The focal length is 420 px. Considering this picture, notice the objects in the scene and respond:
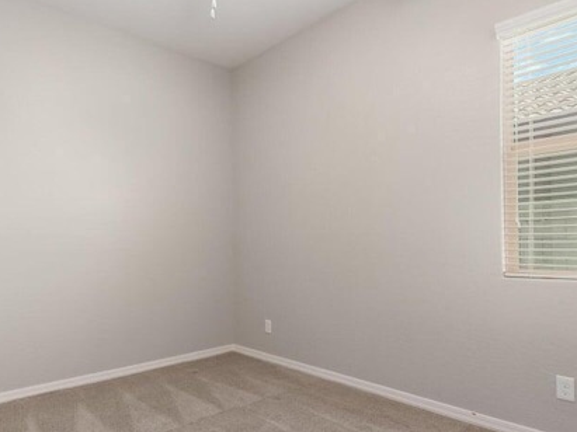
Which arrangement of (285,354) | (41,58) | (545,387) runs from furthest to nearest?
(285,354)
(41,58)
(545,387)

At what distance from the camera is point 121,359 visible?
10.6 ft

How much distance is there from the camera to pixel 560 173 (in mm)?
2361

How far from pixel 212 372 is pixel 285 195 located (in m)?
1.60

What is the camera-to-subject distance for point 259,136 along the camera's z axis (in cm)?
394

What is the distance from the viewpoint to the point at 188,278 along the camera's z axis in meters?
3.76

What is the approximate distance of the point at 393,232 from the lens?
2.95 m

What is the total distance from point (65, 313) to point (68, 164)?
3.64 ft

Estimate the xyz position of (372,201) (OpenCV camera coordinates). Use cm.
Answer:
(58, -10, 307)

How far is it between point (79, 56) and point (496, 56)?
2818mm

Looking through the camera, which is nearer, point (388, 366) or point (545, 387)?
point (545, 387)

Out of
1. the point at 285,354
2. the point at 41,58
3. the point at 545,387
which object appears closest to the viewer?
the point at 545,387

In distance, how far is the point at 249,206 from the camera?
3999 mm

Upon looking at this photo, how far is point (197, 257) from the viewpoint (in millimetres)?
3843

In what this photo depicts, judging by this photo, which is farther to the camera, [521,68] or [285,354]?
[285,354]

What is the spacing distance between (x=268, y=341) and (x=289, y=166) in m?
1.57

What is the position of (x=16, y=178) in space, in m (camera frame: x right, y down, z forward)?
(-1.88, -0.26, 2.75)

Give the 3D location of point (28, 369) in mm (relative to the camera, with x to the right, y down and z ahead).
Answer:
(-1824, 1078, 2732)

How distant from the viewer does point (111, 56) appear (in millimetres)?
3316

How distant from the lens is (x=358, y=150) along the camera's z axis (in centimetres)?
317

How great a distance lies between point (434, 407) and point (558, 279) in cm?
105

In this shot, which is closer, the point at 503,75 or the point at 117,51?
the point at 503,75

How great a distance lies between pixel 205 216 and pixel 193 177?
387mm
